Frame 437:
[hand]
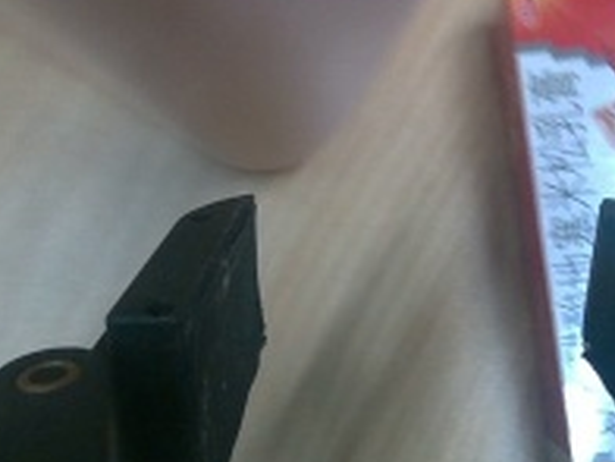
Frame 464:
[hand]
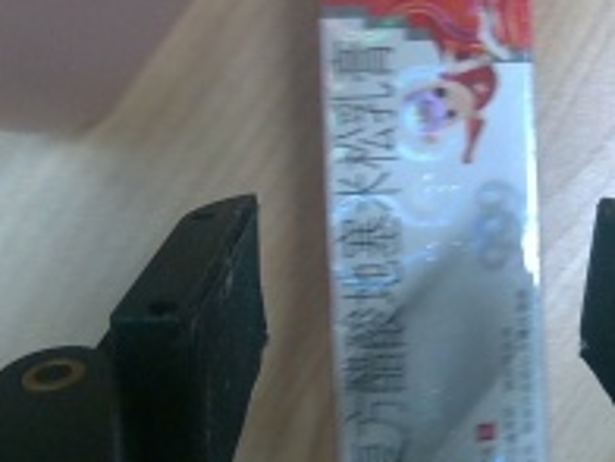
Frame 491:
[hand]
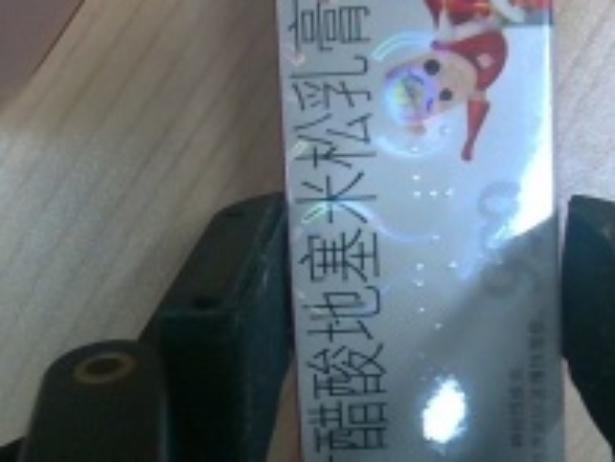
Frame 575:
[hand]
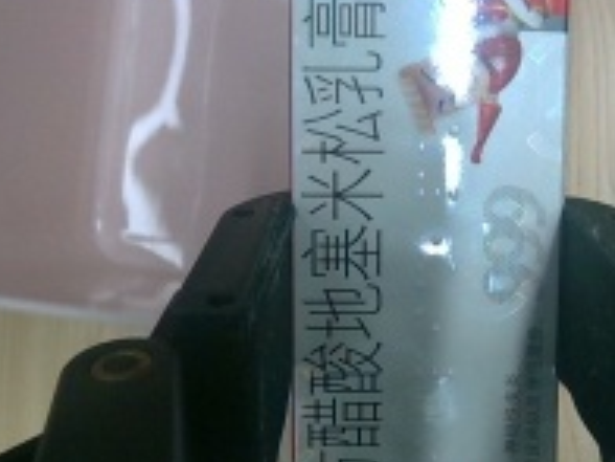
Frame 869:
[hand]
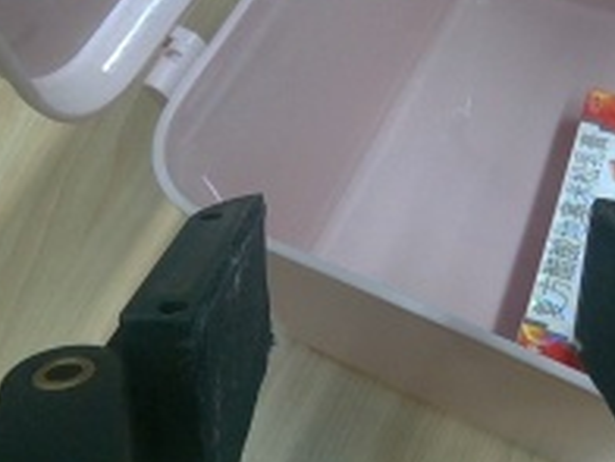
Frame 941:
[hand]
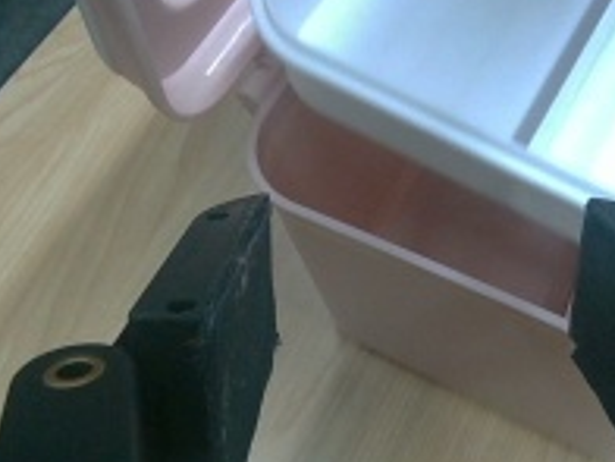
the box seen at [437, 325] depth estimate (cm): 20.8
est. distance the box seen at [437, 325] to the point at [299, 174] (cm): 6.9
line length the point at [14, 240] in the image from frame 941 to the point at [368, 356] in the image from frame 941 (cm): 19.3
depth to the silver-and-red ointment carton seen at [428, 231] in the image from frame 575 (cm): 8.5
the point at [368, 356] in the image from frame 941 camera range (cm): 29.2
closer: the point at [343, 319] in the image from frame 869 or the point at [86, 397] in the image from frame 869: point at [86, 397] in the image from frame 869
